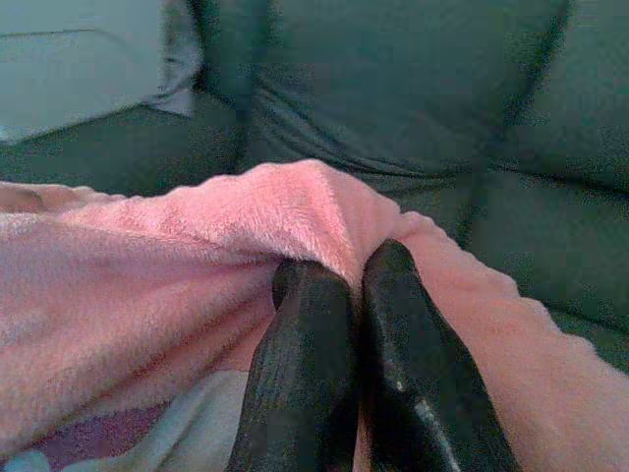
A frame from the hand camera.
Q: the spot at (81, 54) further than 0.3 metres from cam
Return a boolean.
A: True
Q: What depth would a depth sensor at the camera report for the pillow at (147, 266)? Answer in metres. Answer in a sentence.
A: Its depth is about 0.095 metres.
Q: What's the depth of the spot at (186, 227) in this frame? Answer in metres. Tell me briefly.
A: About 0.098 metres from the camera.
Q: From where this photo was taken, how far away is the spot at (568, 115)? Answer in metres. Answer in a sentence.
A: I'd estimate 0.670 metres.
Q: How far from the camera would you say the spot at (397, 313) is? Answer in metres. Answer in a sentence.
A: The camera is 0.066 metres from the spot at (397, 313).
Q: Tell me the distance from the viewpoint to the spot at (101, 163). Answer in metres. Tell me briefly.
A: Close to 0.579 metres.
Q: The pillow at (147, 266) to the spot at (166, 432), how far? Answer in metres. Tell me briefly.
A: roughly 0.037 metres
Q: Let me know the depth of the spot at (79, 429). Answer in metres. Answer in a sentence.
A: I'd estimate 0.078 metres.
